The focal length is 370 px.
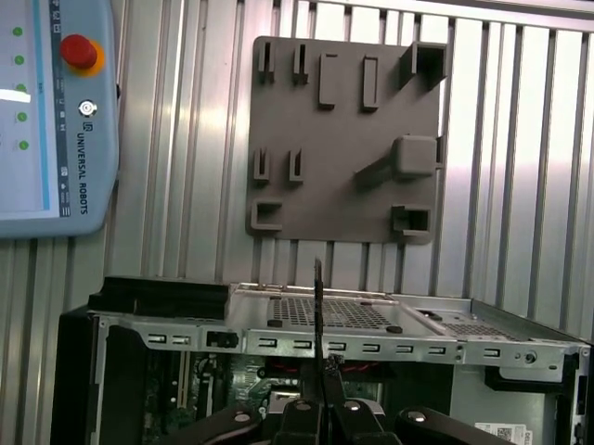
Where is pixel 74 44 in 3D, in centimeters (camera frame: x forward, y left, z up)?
(33.2, 20.3, 16.7)

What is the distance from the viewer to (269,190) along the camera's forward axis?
392 mm

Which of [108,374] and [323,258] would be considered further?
[323,258]

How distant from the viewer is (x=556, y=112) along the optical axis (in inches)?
16.39

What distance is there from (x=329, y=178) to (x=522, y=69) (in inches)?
10.10

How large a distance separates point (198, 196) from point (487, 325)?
1.043 feet

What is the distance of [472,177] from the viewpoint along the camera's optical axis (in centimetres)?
41.1

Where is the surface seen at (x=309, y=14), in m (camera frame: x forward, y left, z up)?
(0.402, -0.014, 0.235)

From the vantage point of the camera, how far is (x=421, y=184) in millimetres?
403

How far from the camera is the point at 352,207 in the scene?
1.309 feet

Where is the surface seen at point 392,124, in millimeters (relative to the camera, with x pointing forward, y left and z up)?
(399, -103, 111)

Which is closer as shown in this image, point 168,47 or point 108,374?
point 108,374

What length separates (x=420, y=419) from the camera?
0.105 meters

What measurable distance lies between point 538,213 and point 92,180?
0.479 meters

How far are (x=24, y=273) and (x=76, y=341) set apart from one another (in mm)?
222

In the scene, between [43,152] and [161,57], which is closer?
[43,152]

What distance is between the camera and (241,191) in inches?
15.58

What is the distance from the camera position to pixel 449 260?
0.409 m

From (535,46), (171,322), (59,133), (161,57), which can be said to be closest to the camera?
(171,322)

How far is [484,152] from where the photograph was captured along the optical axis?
0.411 metres

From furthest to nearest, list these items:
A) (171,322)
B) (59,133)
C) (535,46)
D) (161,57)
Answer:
(535,46)
(161,57)
(59,133)
(171,322)

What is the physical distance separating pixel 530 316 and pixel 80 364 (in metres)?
0.443

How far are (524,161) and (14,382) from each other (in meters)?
0.606
